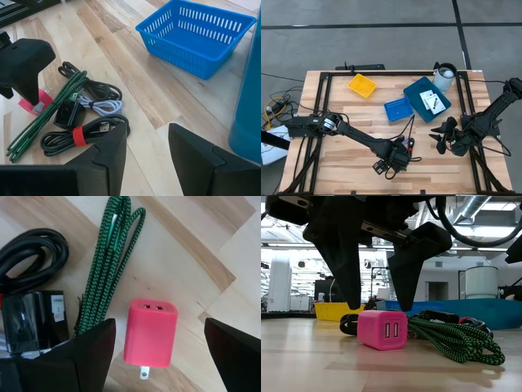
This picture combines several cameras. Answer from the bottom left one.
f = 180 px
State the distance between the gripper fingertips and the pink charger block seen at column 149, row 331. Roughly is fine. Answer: 1 centimetre
